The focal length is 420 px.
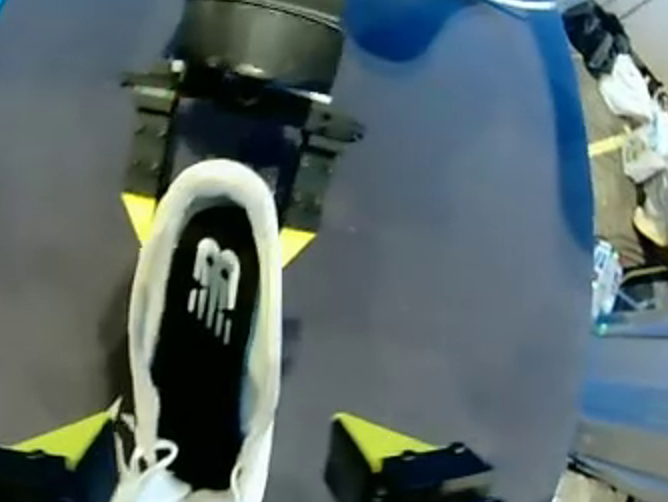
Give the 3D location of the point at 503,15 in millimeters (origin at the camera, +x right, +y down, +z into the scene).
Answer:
(223, -277, 430)

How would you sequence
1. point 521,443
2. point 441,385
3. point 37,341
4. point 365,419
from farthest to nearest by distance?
point 521,443, point 441,385, point 365,419, point 37,341

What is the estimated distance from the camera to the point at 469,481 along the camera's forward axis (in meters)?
0.080

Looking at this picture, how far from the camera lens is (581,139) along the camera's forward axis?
0.442 meters

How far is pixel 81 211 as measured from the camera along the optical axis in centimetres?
25.4

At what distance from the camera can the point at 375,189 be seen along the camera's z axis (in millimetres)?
332

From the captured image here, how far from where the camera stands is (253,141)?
303 mm

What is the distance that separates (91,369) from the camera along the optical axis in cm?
24.5

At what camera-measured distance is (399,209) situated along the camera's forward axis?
337 millimetres

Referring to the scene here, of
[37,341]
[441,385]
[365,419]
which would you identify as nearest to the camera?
[37,341]

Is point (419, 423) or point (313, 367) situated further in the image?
point (419, 423)

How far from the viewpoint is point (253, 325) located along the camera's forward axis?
240mm

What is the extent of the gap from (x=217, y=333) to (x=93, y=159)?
6.10 inches

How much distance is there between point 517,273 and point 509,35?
0.275 meters

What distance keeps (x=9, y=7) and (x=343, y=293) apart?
0.382 meters

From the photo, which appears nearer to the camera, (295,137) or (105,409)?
(105,409)

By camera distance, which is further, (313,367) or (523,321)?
(523,321)

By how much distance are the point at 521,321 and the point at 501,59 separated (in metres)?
0.273

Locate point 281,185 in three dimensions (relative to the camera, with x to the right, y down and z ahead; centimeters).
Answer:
(-3.8, -4.8, 30.6)

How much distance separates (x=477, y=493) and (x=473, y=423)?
29.5cm

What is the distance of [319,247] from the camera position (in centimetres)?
31.0

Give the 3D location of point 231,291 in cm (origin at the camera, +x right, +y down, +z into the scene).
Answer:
(-6.1, 2.4, 24.5)

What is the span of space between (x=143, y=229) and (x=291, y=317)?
12.2 cm
